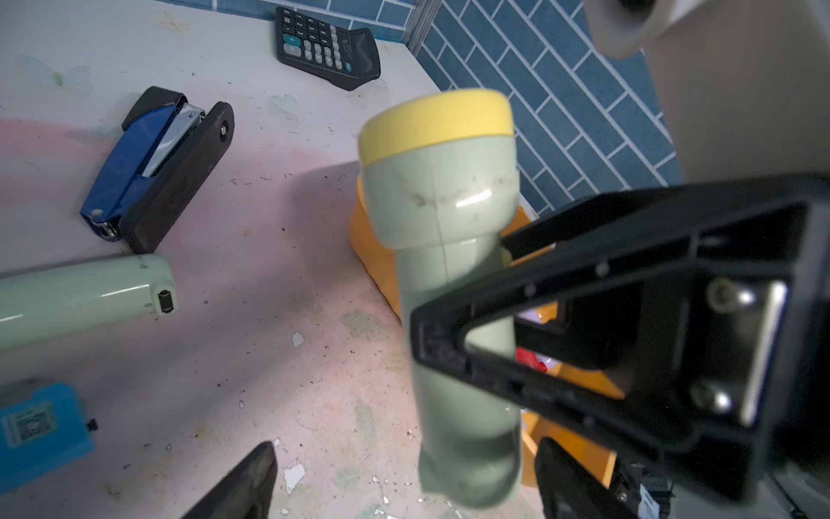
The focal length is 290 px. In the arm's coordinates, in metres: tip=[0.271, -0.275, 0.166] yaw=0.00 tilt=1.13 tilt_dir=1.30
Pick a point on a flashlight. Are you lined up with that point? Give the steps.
Flashlight: pixel (448, 202)
Spot straight below the gripper: (297, 464)
Gap right in the picture ≈ -0.013 m, after correcting for the viewing angle (in raw pixels, the point is right of the landing spot)
Gap up in the picture ≈ 0.052 m
Picture right, in the arm's axes = (cos(yaw), sin(yaw)) = (cos(0.00), sin(0.00)) = (1.000, 0.000)
Picture up, in the arm's axes = (-sin(yaw), cos(yaw)) = (0.000, 1.000)
Move = gap right × picture right + gap up × picture up = -0.013 × (1.000, 0.000) + 0.052 × (0.000, 1.000) = (-0.013, 0.052) m
New position = tip + move = (0.271, -0.275) + (-0.013, 0.052) = (0.258, -0.223) m
Length of the move = √((-0.013)² + 0.052²) = 0.054 m
Lined up (within 0.02 m)? 0.054 ≥ 0.02, so no
